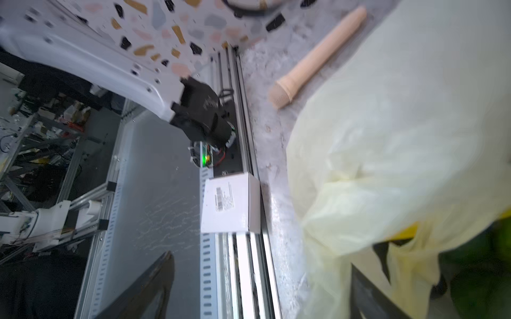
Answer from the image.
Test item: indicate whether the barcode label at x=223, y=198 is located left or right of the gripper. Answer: left
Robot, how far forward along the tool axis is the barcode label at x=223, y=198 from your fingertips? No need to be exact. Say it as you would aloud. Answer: eighteen centimetres
